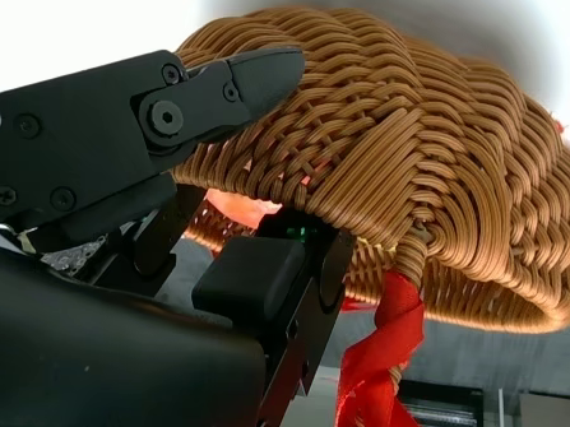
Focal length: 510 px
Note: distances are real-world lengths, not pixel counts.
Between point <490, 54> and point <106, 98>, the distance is 22.0 centimeters.
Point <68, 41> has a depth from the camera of 29.8 centimeters.
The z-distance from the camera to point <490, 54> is 24.9 centimeters.
